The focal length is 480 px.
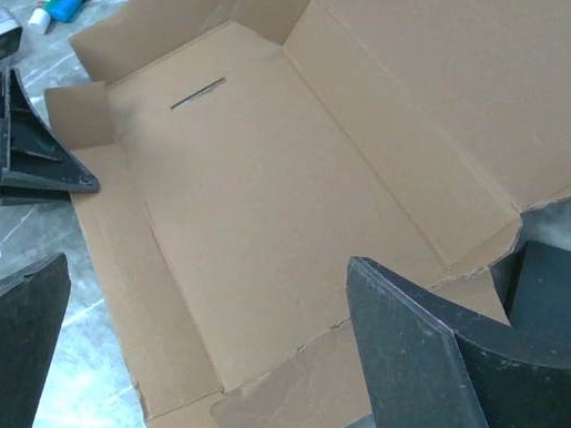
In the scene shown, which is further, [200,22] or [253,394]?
[200,22]

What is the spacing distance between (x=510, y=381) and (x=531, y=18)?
0.445 meters

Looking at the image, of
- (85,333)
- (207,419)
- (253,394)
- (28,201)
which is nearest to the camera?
(253,394)

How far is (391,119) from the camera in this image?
391 mm

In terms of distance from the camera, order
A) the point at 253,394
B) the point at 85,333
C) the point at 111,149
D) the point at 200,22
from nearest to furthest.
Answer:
the point at 253,394 → the point at 85,333 → the point at 111,149 → the point at 200,22

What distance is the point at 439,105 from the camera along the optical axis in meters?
0.375

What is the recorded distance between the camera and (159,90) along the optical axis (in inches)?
18.39

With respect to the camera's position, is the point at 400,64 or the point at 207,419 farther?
the point at 400,64

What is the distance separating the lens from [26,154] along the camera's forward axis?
372mm

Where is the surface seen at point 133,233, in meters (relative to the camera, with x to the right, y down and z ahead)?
(-0.130, 0.017, 0.398)

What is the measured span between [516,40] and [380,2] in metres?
0.116

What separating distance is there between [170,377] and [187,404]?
0.073 ft

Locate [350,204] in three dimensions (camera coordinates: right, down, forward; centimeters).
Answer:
(4.9, -0.7, 38.5)

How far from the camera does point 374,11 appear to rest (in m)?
0.431

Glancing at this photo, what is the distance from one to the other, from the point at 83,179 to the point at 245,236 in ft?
0.489

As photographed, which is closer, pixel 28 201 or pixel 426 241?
pixel 426 241

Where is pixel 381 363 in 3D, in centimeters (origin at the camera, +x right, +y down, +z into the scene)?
(2.3, 3.6, 12.0)

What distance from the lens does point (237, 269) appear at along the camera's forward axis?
1.237 feet

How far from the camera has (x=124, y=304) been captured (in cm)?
35.6

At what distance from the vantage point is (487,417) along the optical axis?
75 millimetres

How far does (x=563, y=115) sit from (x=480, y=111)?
0.061m

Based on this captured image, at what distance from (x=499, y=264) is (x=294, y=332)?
0.488 ft

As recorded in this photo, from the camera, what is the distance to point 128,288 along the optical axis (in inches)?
14.36
